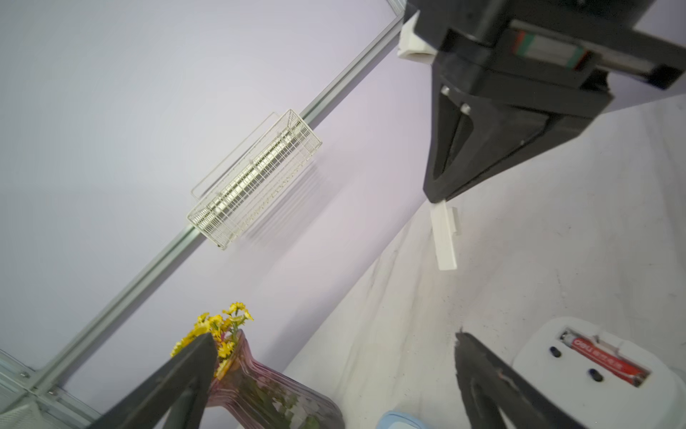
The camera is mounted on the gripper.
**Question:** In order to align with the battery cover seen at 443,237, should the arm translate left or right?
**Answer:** right

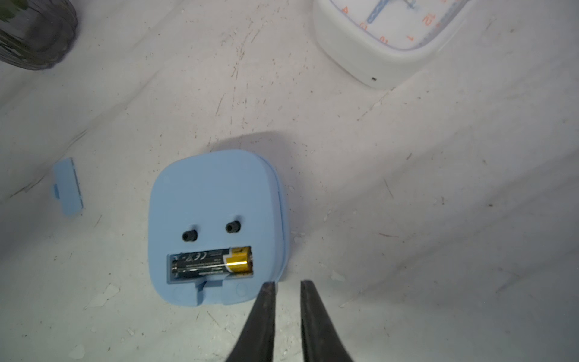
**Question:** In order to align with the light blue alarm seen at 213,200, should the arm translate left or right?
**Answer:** left

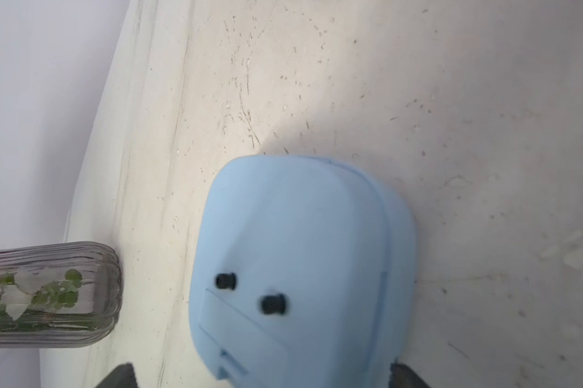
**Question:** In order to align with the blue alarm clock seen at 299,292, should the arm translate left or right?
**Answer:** right

